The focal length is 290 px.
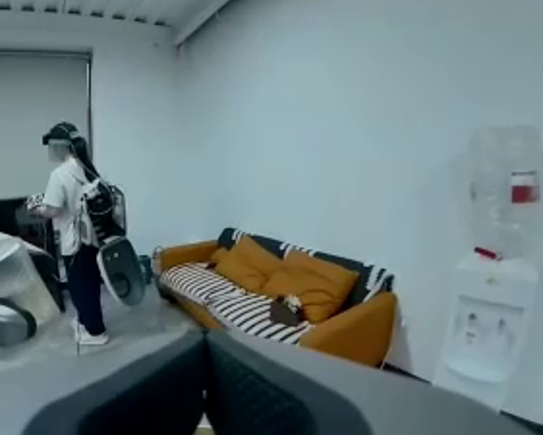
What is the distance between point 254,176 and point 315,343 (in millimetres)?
1572

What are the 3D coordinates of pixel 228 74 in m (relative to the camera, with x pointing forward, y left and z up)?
(2.550, 0.365, 1.353)

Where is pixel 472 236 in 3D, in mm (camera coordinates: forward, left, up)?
(1121, -813, -88)

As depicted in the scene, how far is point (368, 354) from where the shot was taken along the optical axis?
1528 millimetres

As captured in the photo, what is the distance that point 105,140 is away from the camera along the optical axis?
2726mm

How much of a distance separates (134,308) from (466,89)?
2.845 meters

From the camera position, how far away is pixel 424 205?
4.879ft

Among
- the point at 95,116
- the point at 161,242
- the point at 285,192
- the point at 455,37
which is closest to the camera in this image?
the point at 455,37

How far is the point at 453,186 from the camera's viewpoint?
53.60 inches

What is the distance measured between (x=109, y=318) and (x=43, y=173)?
1.737 meters

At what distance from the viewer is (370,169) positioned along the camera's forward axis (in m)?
1.694

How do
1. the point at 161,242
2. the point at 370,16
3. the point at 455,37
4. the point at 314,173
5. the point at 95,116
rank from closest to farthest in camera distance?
1. the point at 455,37
2. the point at 370,16
3. the point at 314,173
4. the point at 95,116
5. the point at 161,242

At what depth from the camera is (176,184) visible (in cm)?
327.2

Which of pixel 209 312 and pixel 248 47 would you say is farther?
pixel 248 47

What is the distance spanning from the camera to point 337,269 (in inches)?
70.02

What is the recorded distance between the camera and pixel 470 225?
3.681 feet

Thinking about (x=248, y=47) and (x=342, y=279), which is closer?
(x=342, y=279)

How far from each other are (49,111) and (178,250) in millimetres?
2118

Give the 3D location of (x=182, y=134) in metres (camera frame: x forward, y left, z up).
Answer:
(3.290, 1.047, 0.999)

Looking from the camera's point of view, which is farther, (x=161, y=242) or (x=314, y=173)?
(x=161, y=242)

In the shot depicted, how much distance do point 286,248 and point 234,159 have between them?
99.6 centimetres

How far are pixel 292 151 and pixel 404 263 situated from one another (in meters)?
1.062

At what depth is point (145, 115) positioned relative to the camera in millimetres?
2968
